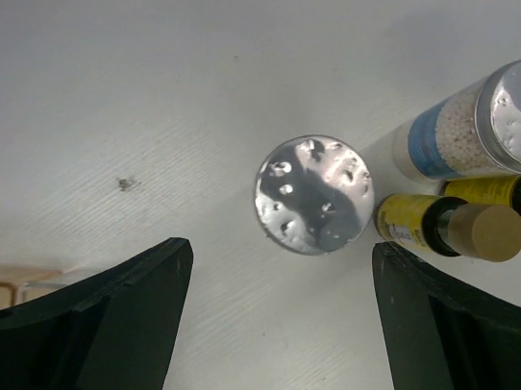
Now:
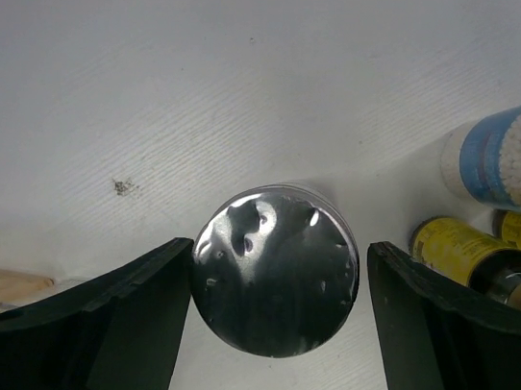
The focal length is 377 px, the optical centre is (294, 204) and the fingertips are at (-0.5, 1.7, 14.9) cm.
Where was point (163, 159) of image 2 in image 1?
[163, 158]
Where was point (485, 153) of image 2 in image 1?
[426, 132]
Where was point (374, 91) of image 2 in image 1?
[338, 96]
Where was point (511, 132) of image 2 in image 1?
[442, 113]
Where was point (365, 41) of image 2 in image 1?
[329, 57]
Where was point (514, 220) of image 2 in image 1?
[453, 190]
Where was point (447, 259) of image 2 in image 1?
[404, 216]
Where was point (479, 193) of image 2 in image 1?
[424, 167]
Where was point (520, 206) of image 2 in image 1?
[454, 168]
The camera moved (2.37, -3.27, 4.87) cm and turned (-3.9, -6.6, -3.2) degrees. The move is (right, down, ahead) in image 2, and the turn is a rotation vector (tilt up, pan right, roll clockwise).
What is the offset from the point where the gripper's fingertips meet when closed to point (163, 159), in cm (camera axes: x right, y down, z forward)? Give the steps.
Same point in image 1: (163, 158)
Lens distortion: small
Corrected for the turn = (163, 158) rotated by (3.9, 6.6, 3.2) degrees = (212, 128)
Parallax in x = 212 − 163 = 49 px
Pixels from centre = 212 − 294 = -82 px
Depth = (focal length × move right − pixels from centre × move ahead) / parallax = (377 × 2.37 − (-82) × 4.87) / 49 = (893.49 − (-399.34)) / 49 = 1292.83 / 49 = 26.4 cm
Right of the camera = (x − centre x) × depth / focal length = (163 − 294) × 26.4 / 377 = -9.2 cm
Down from the camera = (y − centre y) × depth / focal length = (159 − 204) × 26.4 / 377 = -3.2 cm
Offset = (right, down, depth) − fingertips = (-9.2, -3.2, 26.4) − (-0.5, 1.7, 14.9) = (-8.7, -4.9, 11.5) cm
Between the fingers? no
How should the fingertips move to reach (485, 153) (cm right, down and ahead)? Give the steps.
Same point in image 1: (426, 132)
Lens distortion: small
Corrected for the turn = (426, 132) rotated by (3.9, 6.6, 3.2) degrees = (484, 110)
Parallax in y = 110 − 153 = -43 px
Pixels from centre = 110 − 204 = -94 px
Depth = (focal length × move down − pixels from centre × move ahead) / parallax = (377 × (-3.27) − (-94) × 4.87) / (-43) = (-1232.79 − (-457.78)) / (-43) = -775.01 / (-43) = 18.0 cm
Right of the camera ≈ 9.3 cm
Down from the camera ≈ -2.5 cm
Offset = (right, down, depth) − fingertips = (9.3, -2.5, 18.0) − (-0.5, 1.7, 14.9) = (9.8, -4.2, 3.1) cm
Between the fingers? no
